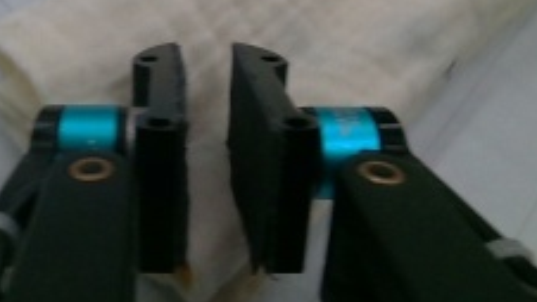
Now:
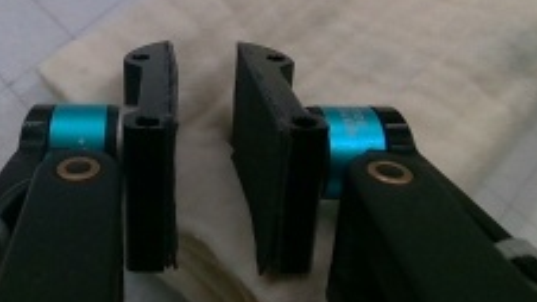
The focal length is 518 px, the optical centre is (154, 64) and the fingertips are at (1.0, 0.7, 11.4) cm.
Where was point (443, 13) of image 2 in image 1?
out of view
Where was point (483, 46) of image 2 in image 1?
[385, 31]
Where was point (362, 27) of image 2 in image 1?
[294, 0]
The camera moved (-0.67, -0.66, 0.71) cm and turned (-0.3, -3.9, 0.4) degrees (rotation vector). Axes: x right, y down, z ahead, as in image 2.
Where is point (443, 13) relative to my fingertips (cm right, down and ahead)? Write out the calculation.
Same point in image 1: out of view, so can't triangulate
Depth by eye ~ 11.0 cm
Right of the camera = (x - centre x) * depth / focal length = (443 - 154) * 11.0 / 518 = 6.1 cm
Down from the camera = (y - centre y) * depth / focal length = (13 - 64) * 11.0 / 518 = -1.1 cm
From the fingertips = (right, down, depth) - fingertips = (6.1, -1.1, 11.0) - (1.0, 0.7, 11.4) = (5.1, -1.8, -0.4) cm
Would the fingertips close on that exact spot? no
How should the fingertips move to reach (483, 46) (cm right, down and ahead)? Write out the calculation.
Same point in image 1: (385, 31)
Lens distortion: small
Without the rotation = (385, 31) rotated by (0.3, 3.9, -0.4) degrees = (429, 25)
Shift in x = 429 - 483 = -54 px
Pixels from centre = 429 - 154 = 275 px
Depth = (focal length * move right - pixels from centre * move ahead) / shift = (518 * (-0.67) - 275 * 0.71) / (-54) = (-347.06 - 195.25) / (-54) = -542.31 / (-54) = 10.0 cm
Right of the camera = (x - centre x) * depth / focal length = (483 - 154) * 10.0 / 518 = 6.4 cm
Down from the camera = (y - centre y) * depth / focal length = (46 - 64) * 10.0 / 518 = -0.3 cm
From the fingertips = (right, down, depth) - fingertips = (6.4, -0.3, 10.0) - (1.0, 0.7, 11.4) = (5.4, -1.0, -1.4) cm
Would the fingertips close on that exact spot? no
